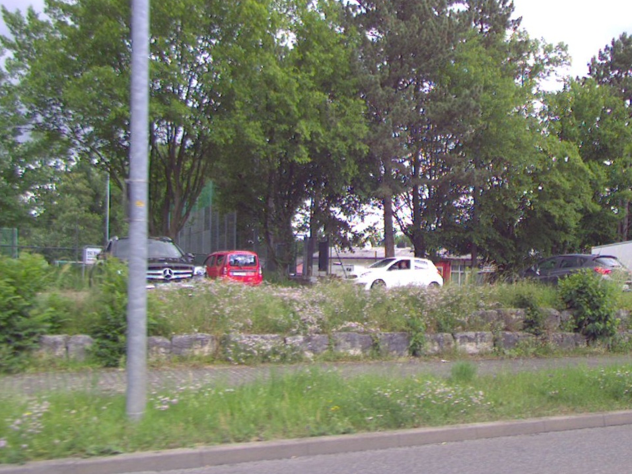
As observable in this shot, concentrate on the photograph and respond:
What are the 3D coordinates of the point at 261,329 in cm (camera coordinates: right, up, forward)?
(-93, -154, 1135)

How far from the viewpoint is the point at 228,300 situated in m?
11.7

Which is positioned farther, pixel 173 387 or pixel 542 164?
pixel 542 164

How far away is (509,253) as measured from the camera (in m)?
35.6

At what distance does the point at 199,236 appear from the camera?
60863 mm

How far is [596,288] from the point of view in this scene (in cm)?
1488

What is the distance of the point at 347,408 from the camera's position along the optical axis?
272 inches

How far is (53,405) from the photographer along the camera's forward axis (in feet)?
21.7

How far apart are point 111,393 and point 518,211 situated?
102ft

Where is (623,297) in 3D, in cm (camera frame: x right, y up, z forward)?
(808, -150, 1629)

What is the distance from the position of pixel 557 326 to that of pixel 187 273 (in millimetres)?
8157

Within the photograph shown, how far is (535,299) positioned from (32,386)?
10763mm

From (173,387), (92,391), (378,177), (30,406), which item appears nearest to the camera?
(30,406)

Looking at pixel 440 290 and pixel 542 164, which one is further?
pixel 542 164

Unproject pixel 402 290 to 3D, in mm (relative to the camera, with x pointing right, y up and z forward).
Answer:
(1828, -1088, 13450)

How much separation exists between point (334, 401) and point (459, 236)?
3011 centimetres

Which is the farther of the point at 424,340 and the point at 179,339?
the point at 424,340

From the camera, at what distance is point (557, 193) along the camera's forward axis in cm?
3298

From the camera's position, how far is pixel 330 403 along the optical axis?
7.00 metres

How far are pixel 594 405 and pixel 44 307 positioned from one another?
8.15m

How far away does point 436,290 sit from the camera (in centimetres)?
1345

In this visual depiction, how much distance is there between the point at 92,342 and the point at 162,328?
1164 millimetres

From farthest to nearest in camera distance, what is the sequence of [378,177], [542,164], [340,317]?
[542,164] → [378,177] → [340,317]
